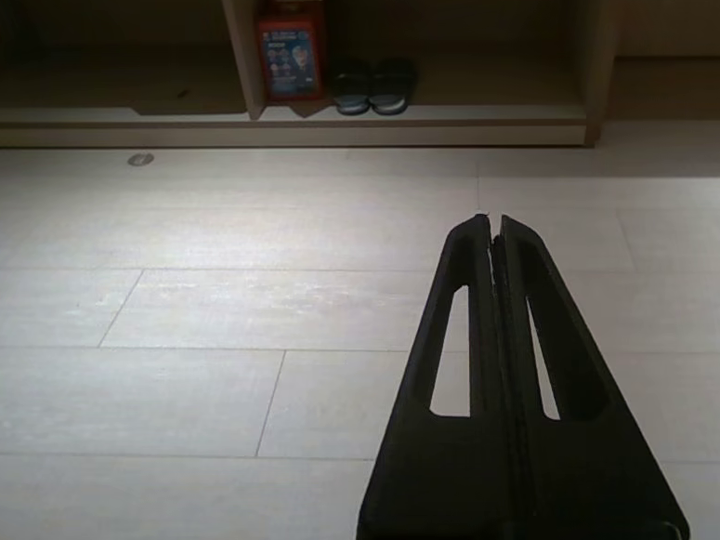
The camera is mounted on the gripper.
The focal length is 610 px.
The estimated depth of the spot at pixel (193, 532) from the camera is 31.3 inches.
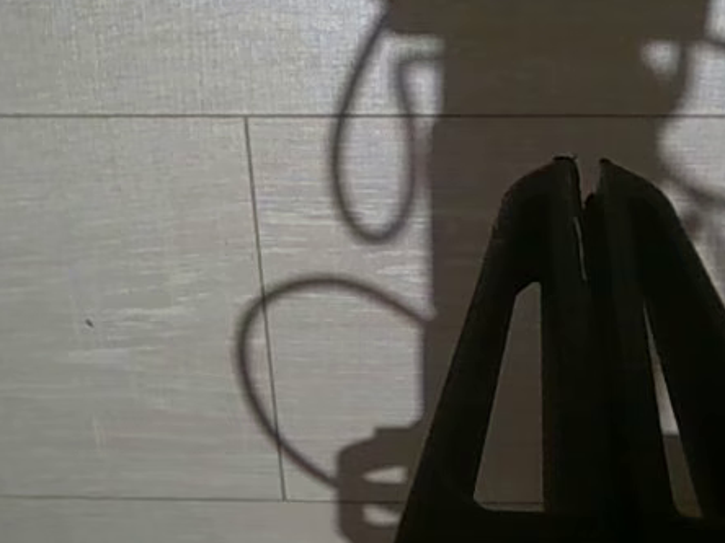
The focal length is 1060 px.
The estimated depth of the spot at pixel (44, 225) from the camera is 19.1 inches.
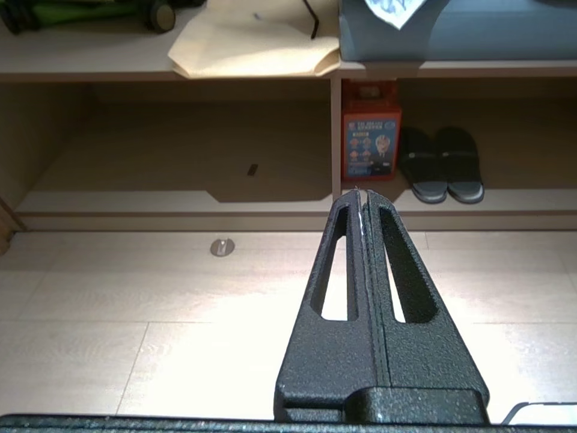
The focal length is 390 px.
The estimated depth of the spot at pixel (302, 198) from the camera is 37.9 inches.
